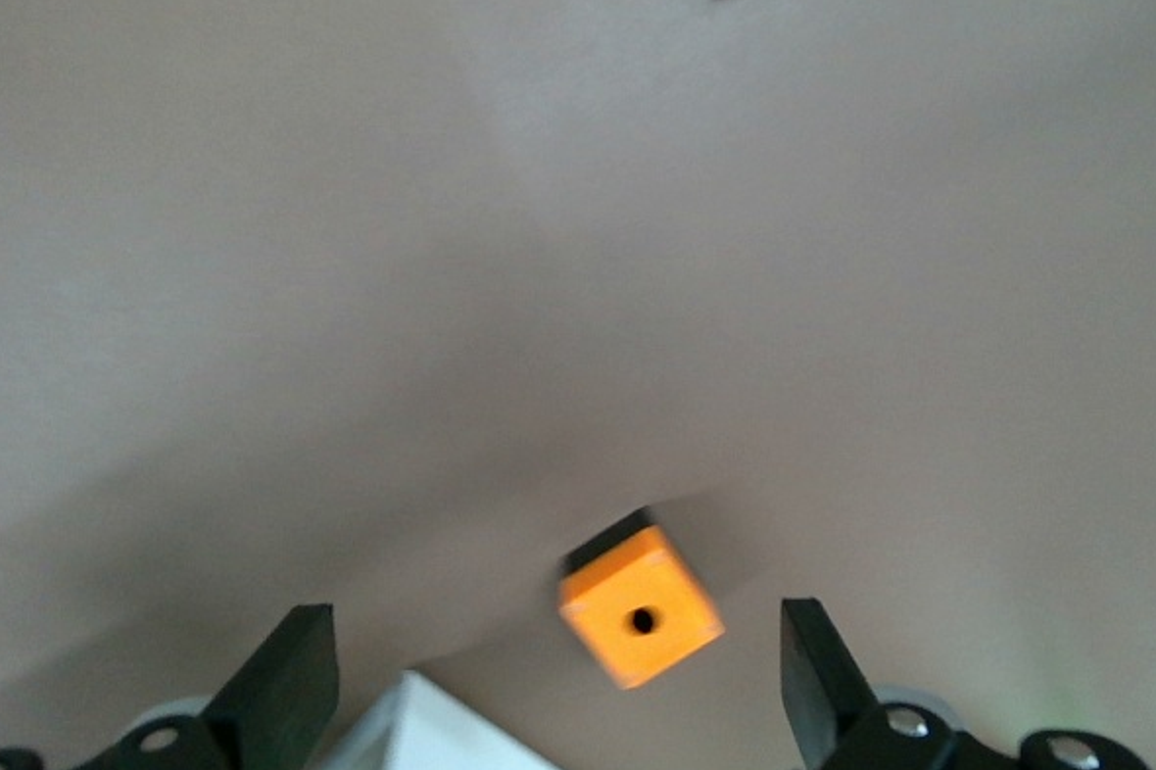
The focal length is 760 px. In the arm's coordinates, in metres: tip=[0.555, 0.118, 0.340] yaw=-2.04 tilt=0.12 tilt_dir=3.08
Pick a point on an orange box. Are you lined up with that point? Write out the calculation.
Orange box: at (635, 606)
Where the gripper would land: (562, 315)
Offset right in the image ≈ 0.044 m
Offset up in the image ≈ -0.180 m
Image right, in the arm's axes = (cos(yaw), sin(yaw)) = (cos(-2.04), sin(-2.04)) = (-0.452, -0.892)
Image up, in the arm's axes = (-sin(yaw), cos(yaw)) = (0.892, -0.452)
Move = offset right × image right + offset up × image up = 0.044 × (-0.452, -0.892) + (-0.180) × (0.892, -0.452) = (-0.180, 0.042) m
Goal = tip + move = (0.555, 0.118) + (-0.180, 0.042) = (0.375, 0.160) m
Distance to move = √((-0.180)² + 0.042²) = 0.185 m
Lined up (within 0.02 m)? 0.185 ≥ 0.02, so no
